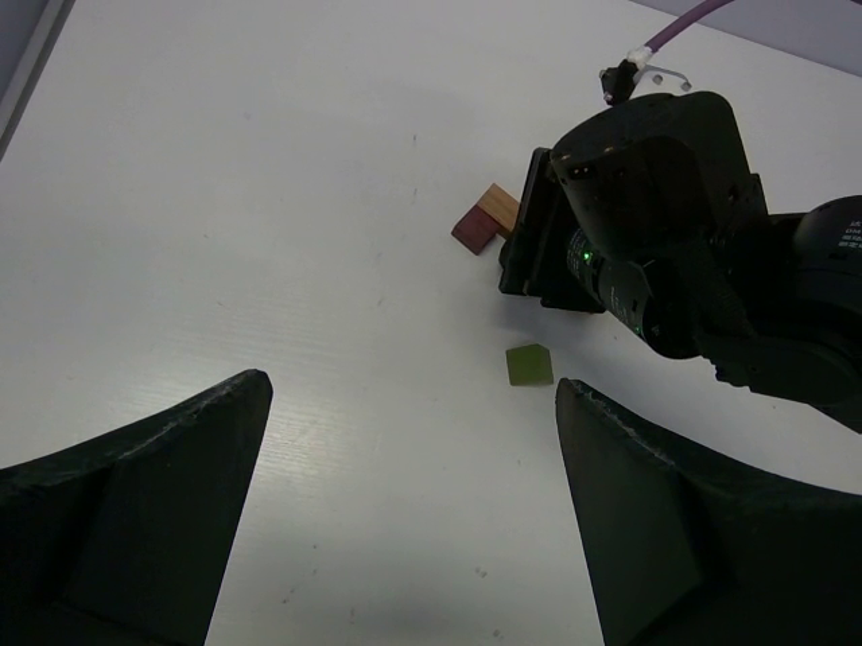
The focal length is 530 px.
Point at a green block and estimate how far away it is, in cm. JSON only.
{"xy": [528, 362], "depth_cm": 41.8}
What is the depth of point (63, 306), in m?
0.358
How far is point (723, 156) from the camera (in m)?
0.206
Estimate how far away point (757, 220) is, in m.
0.226
